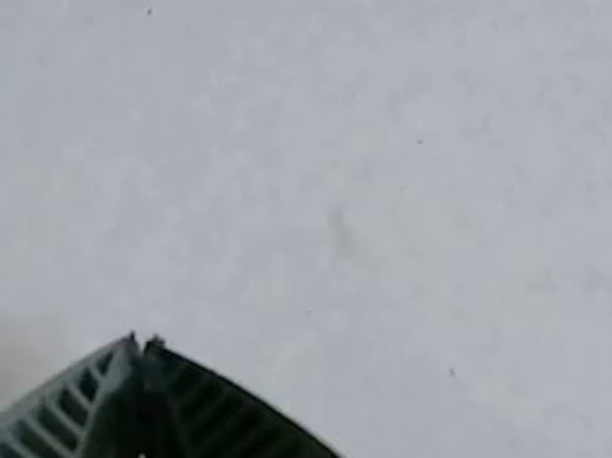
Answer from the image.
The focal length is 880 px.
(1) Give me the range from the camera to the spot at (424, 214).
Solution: 17.9 centimetres or so.
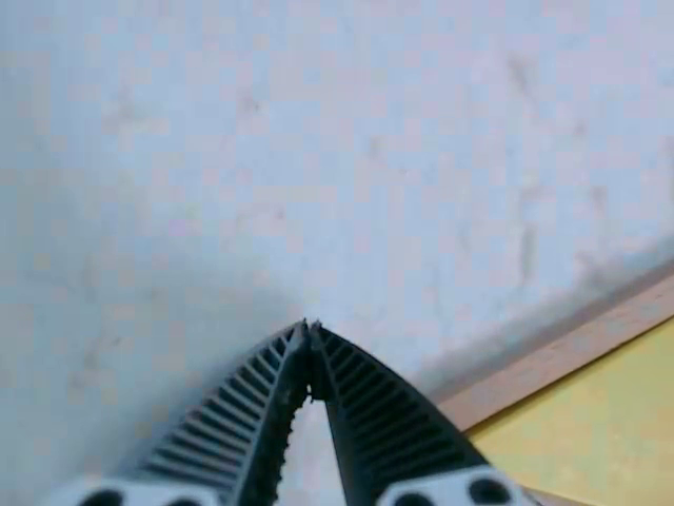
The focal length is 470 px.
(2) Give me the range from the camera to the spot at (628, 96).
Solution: 14.6 centimetres or so.
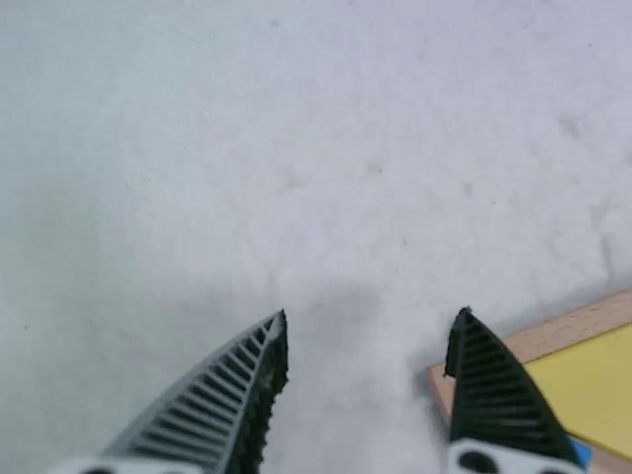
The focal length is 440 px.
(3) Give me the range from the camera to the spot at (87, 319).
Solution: 18.1 centimetres or so.
